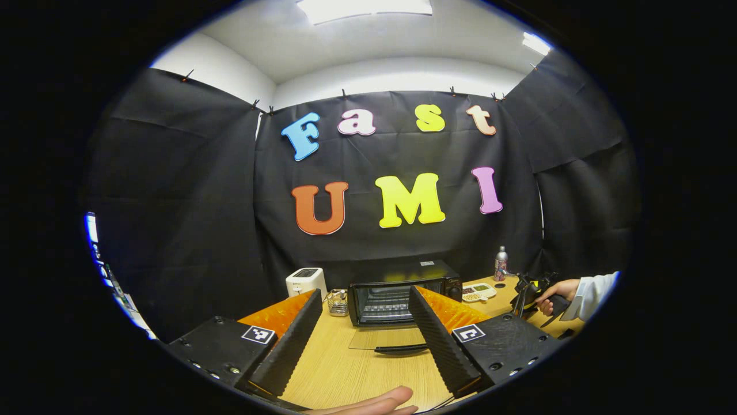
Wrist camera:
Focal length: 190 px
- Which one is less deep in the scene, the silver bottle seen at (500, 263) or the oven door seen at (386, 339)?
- the oven door
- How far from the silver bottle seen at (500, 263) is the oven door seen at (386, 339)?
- 56.4 cm
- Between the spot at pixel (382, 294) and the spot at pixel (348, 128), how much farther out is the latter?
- 31.7 cm
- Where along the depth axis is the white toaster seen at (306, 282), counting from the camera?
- 58.8 cm
